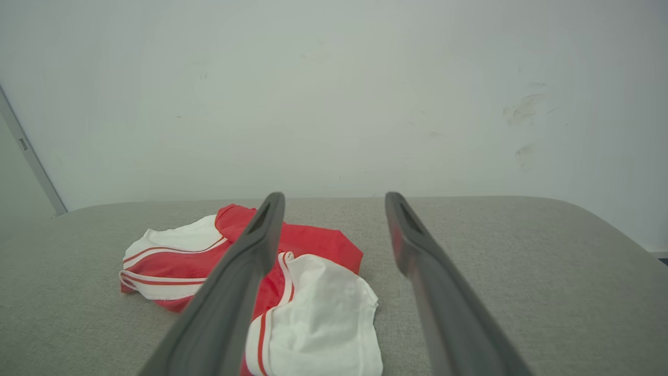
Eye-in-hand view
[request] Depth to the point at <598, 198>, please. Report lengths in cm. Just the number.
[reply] 59.5
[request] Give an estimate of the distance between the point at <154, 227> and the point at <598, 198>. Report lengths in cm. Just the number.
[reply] 98.3
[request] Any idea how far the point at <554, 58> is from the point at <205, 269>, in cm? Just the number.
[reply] 72.4
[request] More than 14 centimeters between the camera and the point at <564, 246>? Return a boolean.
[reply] True
